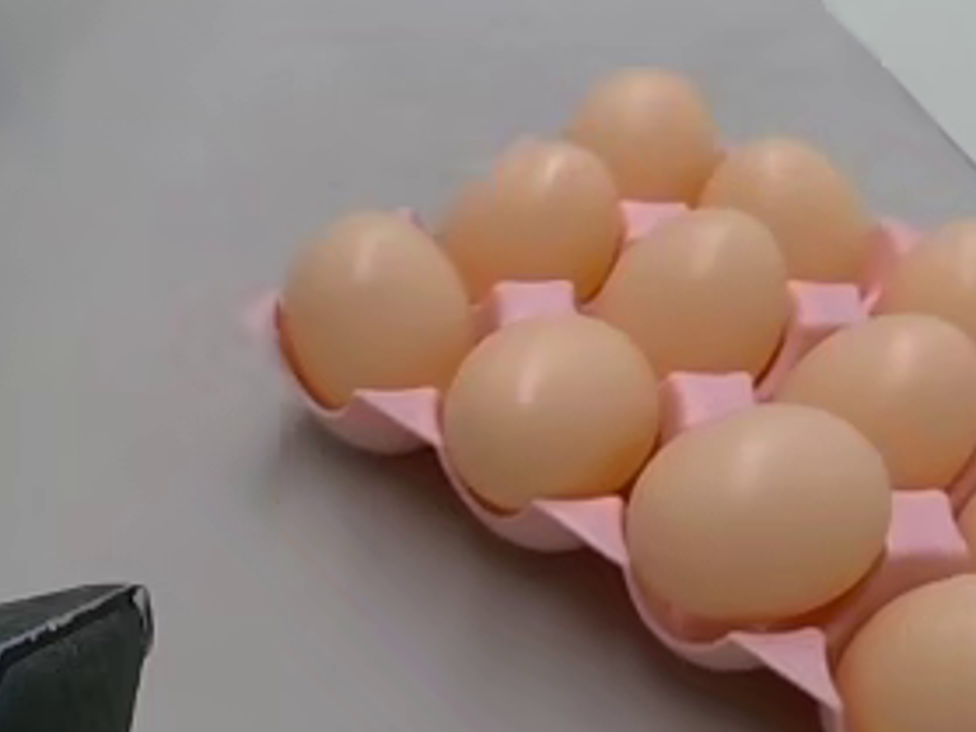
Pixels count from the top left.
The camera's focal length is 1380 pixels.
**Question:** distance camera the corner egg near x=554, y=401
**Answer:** 26.2 cm, roughly.

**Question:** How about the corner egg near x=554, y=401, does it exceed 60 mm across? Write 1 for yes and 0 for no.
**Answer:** 0

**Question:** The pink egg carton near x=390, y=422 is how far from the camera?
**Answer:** The pink egg carton near x=390, y=422 sits about 27.9 cm away.

